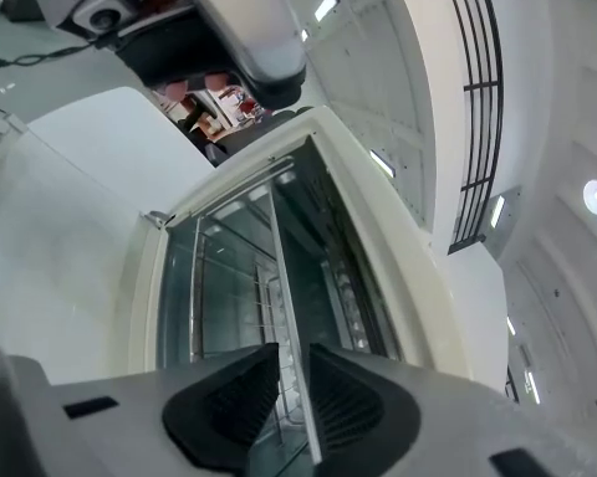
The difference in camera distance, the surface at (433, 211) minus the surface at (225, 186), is 2.377 metres.
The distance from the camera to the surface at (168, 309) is 0.185 metres.
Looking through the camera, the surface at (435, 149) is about 1.890 metres away.
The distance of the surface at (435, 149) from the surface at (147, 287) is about 2.759 metres.
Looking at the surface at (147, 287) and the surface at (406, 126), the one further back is the surface at (406, 126).
